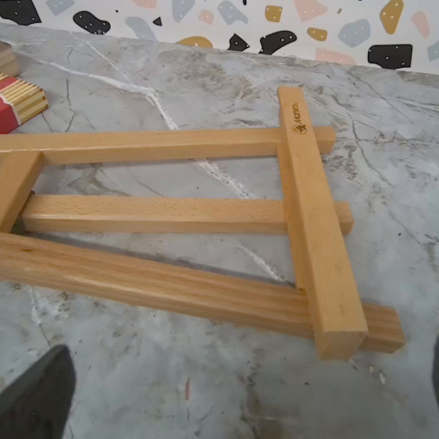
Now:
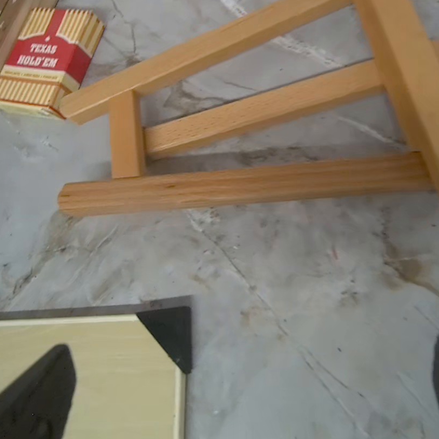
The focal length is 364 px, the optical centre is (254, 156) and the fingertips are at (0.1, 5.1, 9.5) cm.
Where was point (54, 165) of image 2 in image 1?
out of view
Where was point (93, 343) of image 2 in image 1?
out of view
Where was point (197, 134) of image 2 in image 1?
[86, 213]
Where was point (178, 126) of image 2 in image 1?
[69, 201]
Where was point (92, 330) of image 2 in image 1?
out of view
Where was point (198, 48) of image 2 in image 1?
[124, 139]
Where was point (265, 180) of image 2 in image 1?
[136, 273]
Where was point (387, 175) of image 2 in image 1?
[268, 304]
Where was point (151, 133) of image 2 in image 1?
[37, 199]
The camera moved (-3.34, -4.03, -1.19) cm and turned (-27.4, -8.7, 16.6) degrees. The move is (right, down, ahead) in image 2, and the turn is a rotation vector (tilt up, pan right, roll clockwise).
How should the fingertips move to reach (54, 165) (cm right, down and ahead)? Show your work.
Same point in image 1: out of view, so can't triangulate
Estimated depth ≈ 28.8 cm
Right of the camera = (x − centre x) × depth / focal length = (54 − 254) × 28.8 / 364 = -15.8 cm
Down from the camera = (y − centre y) × depth / focal length = (165 − 156) × 28.8 / 364 = 0.7 cm
Offset = (right, down, depth) − fingertips = (-15.8, 0.7, 28.8) − (0.1, 5.1, 9.5) = (-15.9, -4.4, 19.3) cm
Between the fingers? no
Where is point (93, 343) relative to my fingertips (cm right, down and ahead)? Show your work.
Same point in image 1: out of view, so can't triangulate
Estimated depth ≈ 22.4 cm
Right of the camera ≈ -9.9 cm
Down from the camera ≈ 10.8 cm
Offset = (right, down, depth) − fingertips = (-9.9, 10.8, 22.4) − (0.1, 5.1, 9.5) = (-10.0, 5.7, 12.9) cm
Between the fingers? no
